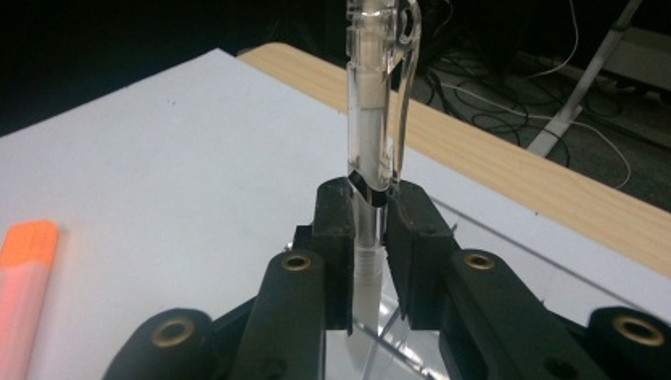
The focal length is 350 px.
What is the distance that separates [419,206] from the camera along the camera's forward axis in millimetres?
86

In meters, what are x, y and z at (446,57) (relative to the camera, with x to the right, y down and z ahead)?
(0.592, -0.709, 1.851)

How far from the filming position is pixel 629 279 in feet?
0.766

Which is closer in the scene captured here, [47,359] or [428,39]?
[47,359]

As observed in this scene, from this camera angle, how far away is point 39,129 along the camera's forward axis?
0.323 meters

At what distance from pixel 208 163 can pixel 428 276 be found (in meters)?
0.262

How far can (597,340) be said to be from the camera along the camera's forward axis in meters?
0.056

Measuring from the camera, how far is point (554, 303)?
22.1 centimetres

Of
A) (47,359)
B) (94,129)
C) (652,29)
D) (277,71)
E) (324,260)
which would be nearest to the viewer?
(324,260)

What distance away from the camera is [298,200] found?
0.902 feet

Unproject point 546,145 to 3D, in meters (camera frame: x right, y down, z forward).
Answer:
(0.821, -0.173, 1.349)

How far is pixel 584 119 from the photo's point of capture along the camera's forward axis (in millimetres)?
1505

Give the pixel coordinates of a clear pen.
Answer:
(372, 116)

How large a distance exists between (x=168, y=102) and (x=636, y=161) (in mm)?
1651

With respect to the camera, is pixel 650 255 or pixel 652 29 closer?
pixel 650 255

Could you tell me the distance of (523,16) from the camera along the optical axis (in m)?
1.315

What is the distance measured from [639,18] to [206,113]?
1548 mm

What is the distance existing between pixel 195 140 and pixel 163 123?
4.5 centimetres
